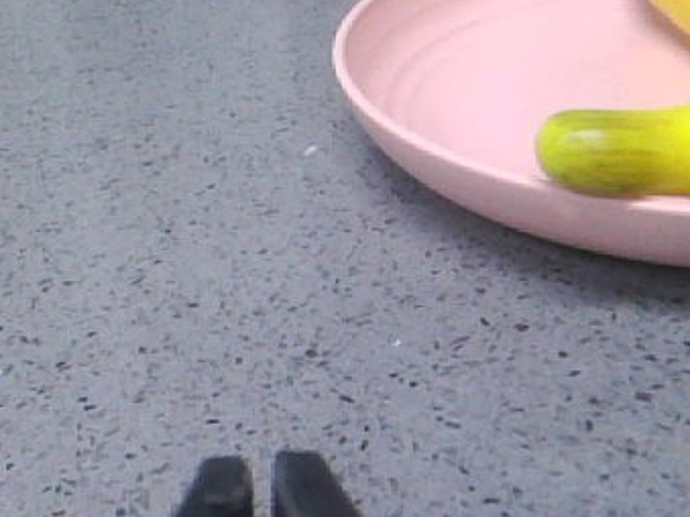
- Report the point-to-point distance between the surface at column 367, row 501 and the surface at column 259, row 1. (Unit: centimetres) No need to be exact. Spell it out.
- twenty-eight centimetres
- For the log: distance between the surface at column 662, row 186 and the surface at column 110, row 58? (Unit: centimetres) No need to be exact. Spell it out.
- twenty-three centimetres
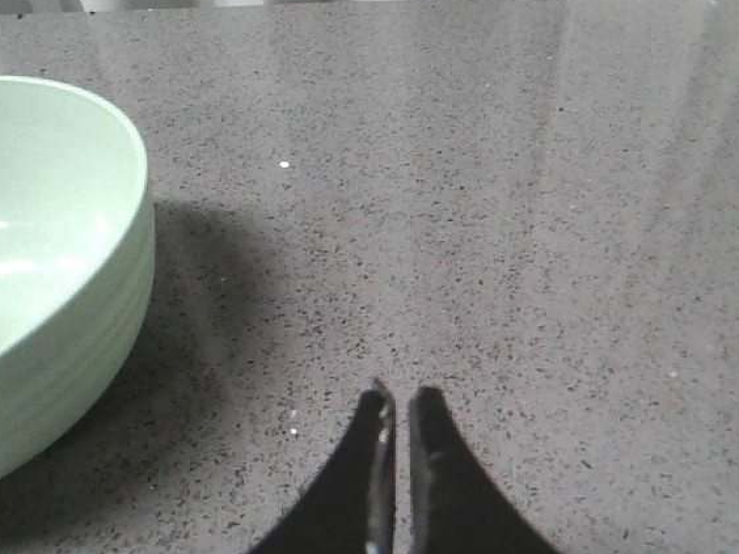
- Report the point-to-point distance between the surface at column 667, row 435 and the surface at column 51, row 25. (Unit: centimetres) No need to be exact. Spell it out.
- fifty-eight centimetres
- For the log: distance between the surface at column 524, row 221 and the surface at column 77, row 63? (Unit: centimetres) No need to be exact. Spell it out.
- thirty-eight centimetres
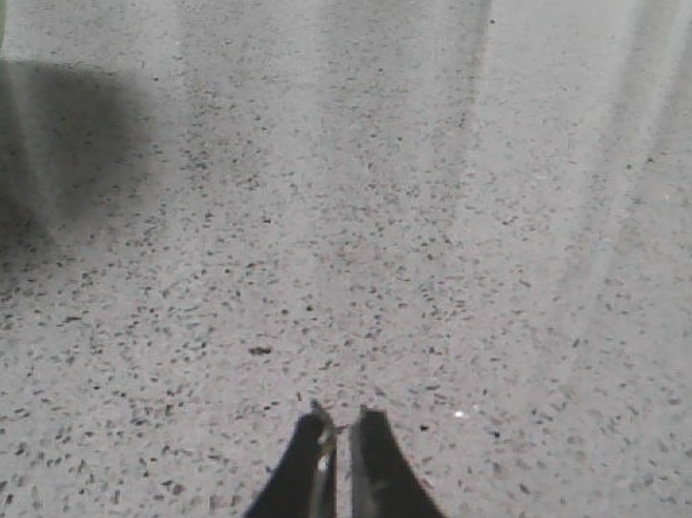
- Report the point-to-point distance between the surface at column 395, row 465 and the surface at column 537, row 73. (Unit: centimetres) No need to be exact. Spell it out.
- thirty-two centimetres
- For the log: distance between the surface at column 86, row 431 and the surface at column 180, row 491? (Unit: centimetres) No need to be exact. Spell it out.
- three centimetres
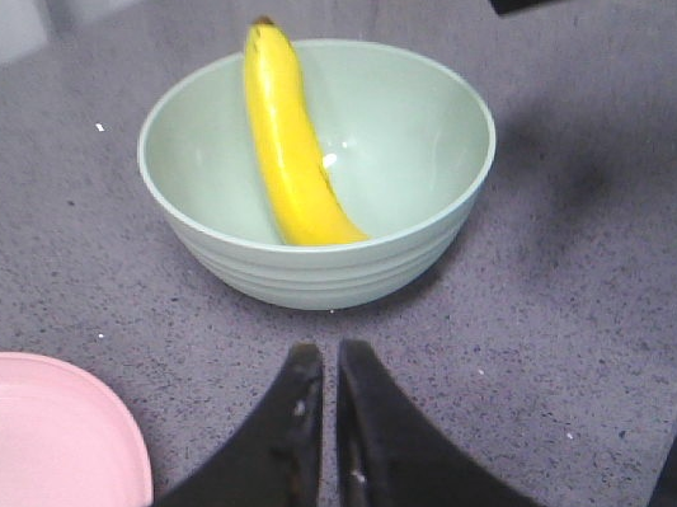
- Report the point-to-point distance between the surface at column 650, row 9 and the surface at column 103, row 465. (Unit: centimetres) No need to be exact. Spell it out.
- sixty-six centimetres
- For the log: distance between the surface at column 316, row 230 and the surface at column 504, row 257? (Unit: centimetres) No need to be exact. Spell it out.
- thirteen centimetres
